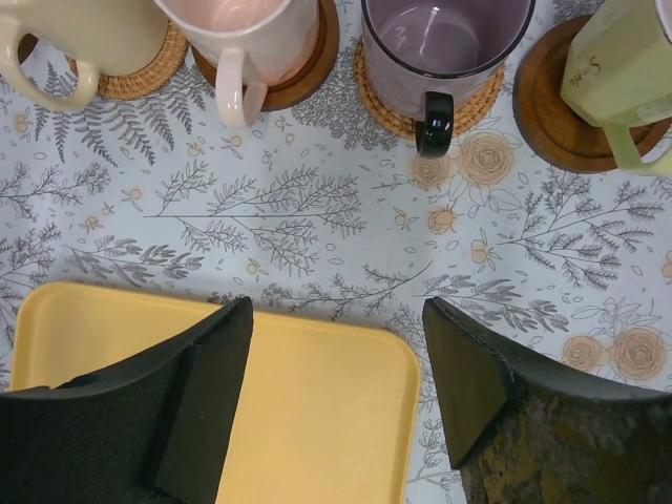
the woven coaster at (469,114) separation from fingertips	0.211 metres
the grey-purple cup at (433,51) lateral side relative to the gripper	right
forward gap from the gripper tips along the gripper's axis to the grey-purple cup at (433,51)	0.217 metres
